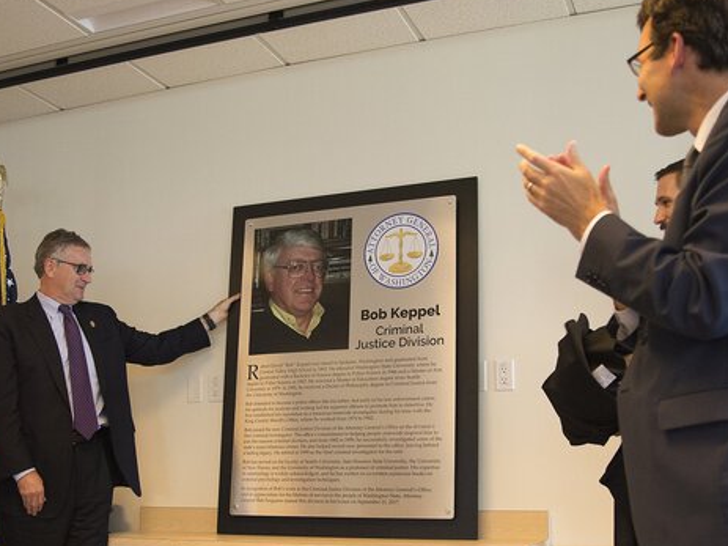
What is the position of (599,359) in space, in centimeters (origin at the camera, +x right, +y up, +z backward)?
(61, -22, -235)

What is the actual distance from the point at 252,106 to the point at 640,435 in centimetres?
329

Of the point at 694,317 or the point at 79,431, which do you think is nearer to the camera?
the point at 694,317

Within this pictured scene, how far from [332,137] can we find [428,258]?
754mm

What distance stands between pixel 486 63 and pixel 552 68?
0.28 m

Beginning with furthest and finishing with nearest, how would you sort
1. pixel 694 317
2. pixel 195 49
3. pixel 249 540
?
pixel 195 49
pixel 249 540
pixel 694 317

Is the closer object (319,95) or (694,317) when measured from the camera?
(694,317)

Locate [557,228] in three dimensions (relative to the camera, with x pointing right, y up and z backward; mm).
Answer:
(754, 171, -3569)

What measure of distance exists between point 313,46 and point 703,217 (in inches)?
118

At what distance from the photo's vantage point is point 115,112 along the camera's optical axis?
461cm

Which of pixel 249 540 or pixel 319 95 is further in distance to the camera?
pixel 319 95

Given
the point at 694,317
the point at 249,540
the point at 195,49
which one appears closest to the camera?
the point at 694,317

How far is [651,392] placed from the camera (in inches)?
49.9

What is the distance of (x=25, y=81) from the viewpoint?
4.40 m

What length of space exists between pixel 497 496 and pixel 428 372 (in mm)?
542

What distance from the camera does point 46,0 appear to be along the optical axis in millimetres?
3743

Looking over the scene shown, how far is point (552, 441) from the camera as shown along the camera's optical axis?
3414mm

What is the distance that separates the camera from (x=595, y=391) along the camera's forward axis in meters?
2.32

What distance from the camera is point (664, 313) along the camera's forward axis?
1196 mm

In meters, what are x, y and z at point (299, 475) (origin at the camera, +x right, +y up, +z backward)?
(-0.26, -0.83, -3.74)

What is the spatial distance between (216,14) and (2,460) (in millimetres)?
1969

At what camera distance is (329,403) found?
3763 millimetres

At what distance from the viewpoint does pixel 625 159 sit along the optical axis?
350cm
